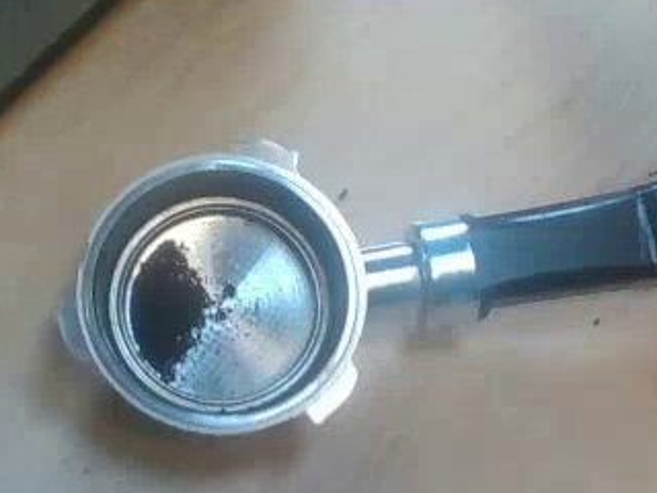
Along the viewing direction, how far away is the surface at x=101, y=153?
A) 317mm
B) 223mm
A)
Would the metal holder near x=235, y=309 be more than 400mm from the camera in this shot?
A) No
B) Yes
A)
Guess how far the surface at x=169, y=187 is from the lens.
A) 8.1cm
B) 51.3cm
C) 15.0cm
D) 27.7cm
D)
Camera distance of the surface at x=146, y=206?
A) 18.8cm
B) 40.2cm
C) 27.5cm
C)
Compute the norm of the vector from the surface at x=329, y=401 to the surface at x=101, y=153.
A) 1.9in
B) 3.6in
B)
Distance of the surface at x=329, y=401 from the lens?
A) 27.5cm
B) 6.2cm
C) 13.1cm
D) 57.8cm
A)
